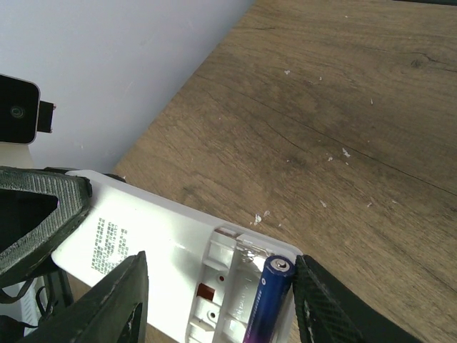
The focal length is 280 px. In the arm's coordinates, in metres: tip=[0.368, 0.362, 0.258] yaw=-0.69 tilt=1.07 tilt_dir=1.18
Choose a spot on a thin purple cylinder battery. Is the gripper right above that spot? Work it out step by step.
Thin purple cylinder battery: pixel (275, 282)
Spot straight below the gripper: (242, 276)
Error right in the picture: about 0.016 m
Error up in the picture: about -0.005 m
Picture right, in the arm's axes = (cos(yaw), sin(yaw)) = (cos(-0.69), sin(-0.69)) = (0.771, -0.637)
Picture up, in the arm's axes = (-sin(yaw), cos(yaw)) = (0.637, 0.771)
Move = error right * picture right + error up * picture up = 0.016 * (0.771, -0.637) + (-0.005) * (0.637, 0.771) = (0.009, -0.014) m
Target = tip + move = (0.368, 0.362) + (0.009, -0.014) = (0.377, 0.348) m
Length of the move = sqrt(0.009^2 + (-0.014)^2) = 0.017 m
Lined up (within 0.02 m)? 0.017 < 0.02, so yes
